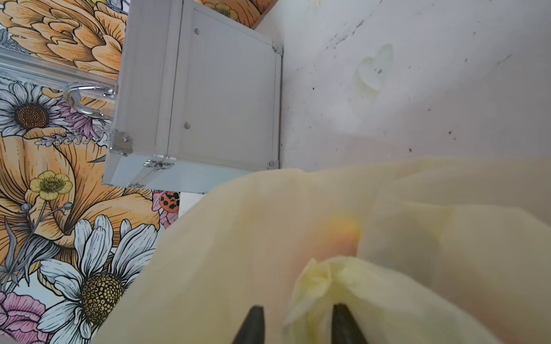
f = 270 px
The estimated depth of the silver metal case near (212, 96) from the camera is 276 mm.
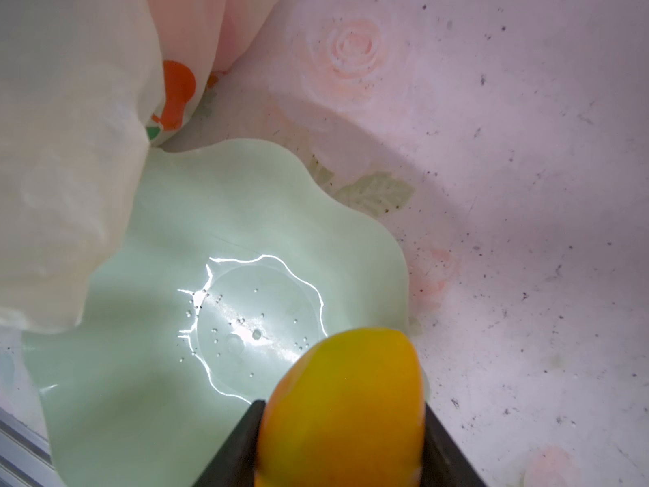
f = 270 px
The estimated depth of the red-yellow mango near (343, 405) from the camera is 63 mm.
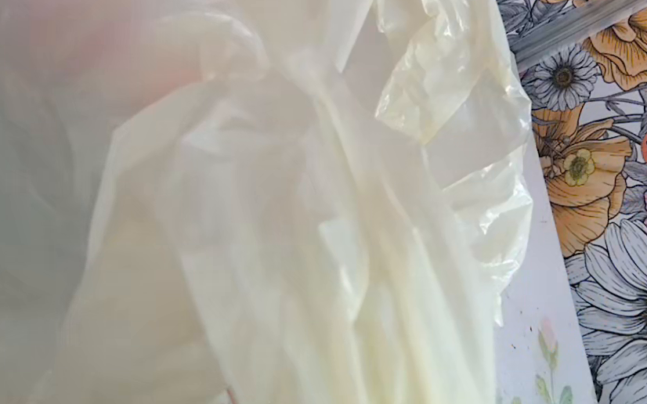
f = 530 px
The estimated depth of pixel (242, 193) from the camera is 77 mm.
